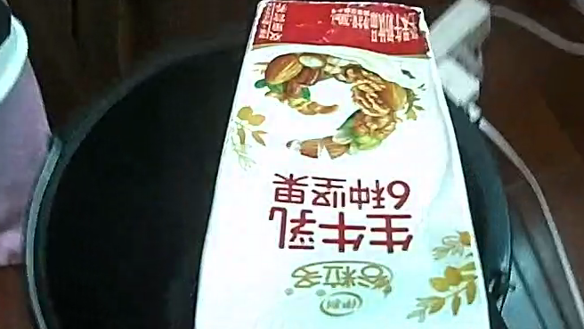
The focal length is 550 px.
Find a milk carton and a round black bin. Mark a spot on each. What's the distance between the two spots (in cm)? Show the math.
Milk carton: at (346, 194), depth ≈ 10.6 cm
Round black bin: at (83, 248), depth ≈ 28.5 cm
Gap across the image ≈ 15.4 cm
Depth gap = 28.5 - 10.6 = 17.9 cm
Distance = √(gap across the image² + depth gap²) = √(15.4² + 17.9²) = 23.6 cm
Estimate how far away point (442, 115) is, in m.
0.124
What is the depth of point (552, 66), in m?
0.618
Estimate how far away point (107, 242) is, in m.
0.310
